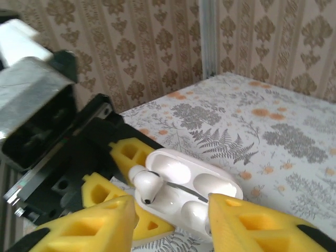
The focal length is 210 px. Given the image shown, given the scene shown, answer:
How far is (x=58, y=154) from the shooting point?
13.3 centimetres

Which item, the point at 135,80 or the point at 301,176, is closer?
the point at 301,176

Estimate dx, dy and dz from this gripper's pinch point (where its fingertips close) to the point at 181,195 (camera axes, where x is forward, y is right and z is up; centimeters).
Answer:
(3.0, 0.6, -0.6)

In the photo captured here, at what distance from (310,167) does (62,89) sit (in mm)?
404

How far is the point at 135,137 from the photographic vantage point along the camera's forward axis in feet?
0.482

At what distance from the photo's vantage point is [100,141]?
0.140 metres

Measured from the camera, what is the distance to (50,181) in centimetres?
12.7

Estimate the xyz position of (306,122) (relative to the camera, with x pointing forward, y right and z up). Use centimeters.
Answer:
(46.1, 31.2, 0.9)

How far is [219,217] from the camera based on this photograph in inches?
2.98

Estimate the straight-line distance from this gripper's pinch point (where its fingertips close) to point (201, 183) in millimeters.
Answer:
32

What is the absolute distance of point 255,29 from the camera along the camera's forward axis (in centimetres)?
61.8

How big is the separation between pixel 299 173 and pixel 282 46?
1.274 feet

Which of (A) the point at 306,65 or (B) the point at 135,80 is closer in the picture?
(A) the point at 306,65

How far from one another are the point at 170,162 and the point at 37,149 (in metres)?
0.072

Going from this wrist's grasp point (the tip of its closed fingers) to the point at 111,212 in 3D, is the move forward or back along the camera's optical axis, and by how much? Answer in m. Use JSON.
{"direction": "back", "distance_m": 0.020}

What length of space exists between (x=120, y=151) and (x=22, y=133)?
0.065m

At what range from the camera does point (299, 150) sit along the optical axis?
39.1 centimetres

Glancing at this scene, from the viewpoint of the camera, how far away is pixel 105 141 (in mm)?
141

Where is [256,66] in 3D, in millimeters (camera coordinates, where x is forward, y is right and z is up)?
(666, 286, 194)

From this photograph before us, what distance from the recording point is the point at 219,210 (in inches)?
2.97

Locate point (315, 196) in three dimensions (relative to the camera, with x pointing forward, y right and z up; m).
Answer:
(0.308, 0.222, -0.108)

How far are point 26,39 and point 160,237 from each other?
0.133 m

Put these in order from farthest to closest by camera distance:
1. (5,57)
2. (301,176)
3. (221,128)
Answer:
(221,128), (301,176), (5,57)

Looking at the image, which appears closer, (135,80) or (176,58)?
(135,80)

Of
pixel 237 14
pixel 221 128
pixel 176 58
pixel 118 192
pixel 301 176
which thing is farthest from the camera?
pixel 176 58

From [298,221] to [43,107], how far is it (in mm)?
103

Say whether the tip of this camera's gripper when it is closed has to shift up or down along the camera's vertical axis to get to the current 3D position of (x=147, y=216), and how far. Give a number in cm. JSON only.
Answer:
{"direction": "down", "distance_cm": 1.9}
